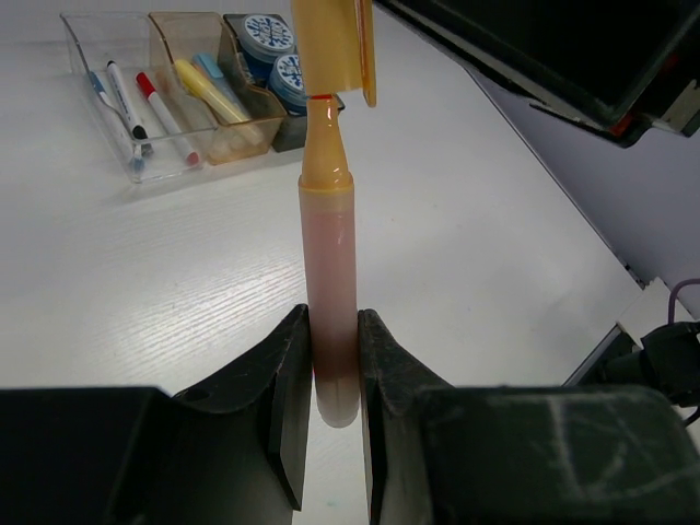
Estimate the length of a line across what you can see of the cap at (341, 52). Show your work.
Actual span ≈ 1.7 cm
Edge pixels: (299, 55), (373, 51)
Apparent span = √((373 - 299)² + (55 - 51)²) = 74 px
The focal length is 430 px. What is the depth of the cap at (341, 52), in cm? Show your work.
Depth = focal length · actual span / apparent span = 430 · 1.7 / 74 = 9.9 cm
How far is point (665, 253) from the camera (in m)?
0.72
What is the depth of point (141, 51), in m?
0.47
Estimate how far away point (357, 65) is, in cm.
9.8
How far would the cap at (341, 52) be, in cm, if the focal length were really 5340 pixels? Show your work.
Depth = focal length · actual span / apparent span = 5340 · 1.7 / 74 = 122.7 cm
